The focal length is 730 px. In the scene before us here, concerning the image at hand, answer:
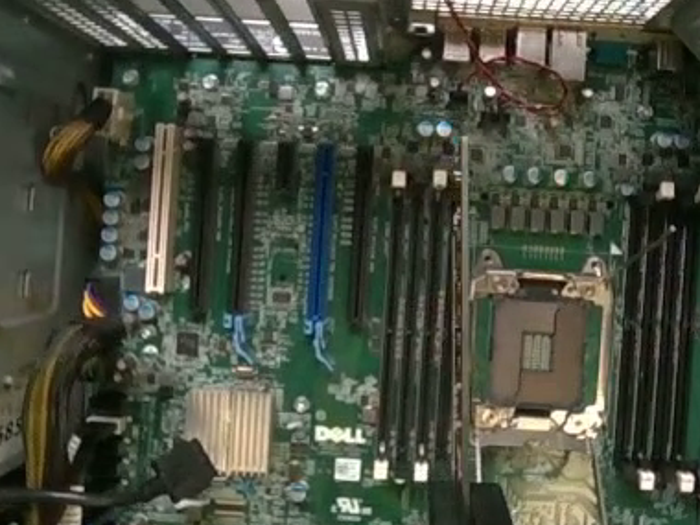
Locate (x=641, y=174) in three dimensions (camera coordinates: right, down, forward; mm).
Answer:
(154, -47, 369)

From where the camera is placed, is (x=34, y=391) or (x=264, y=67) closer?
(x=34, y=391)

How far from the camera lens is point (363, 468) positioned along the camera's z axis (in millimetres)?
387

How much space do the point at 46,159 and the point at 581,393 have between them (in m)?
0.282

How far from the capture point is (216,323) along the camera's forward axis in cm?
38.9

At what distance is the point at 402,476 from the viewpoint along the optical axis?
14.66 inches

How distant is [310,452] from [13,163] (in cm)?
20.0

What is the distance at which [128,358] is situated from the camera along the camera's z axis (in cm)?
39.2

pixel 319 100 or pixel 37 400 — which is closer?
pixel 37 400

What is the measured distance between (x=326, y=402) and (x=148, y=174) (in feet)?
0.498

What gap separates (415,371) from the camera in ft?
1.247

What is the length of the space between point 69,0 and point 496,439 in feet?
0.930

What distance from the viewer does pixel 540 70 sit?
1.161 feet

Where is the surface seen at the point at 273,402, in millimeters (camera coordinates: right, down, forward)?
(-39, 73, 387)

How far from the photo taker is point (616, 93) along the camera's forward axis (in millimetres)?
369

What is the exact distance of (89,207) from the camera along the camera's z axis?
38.5 cm

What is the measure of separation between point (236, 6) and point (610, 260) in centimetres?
22.4

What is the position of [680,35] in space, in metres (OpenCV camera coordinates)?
(0.152, -0.104, 0.317)

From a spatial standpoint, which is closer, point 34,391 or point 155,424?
point 34,391

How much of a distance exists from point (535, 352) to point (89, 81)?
0.885 feet

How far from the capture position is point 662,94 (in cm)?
36.7
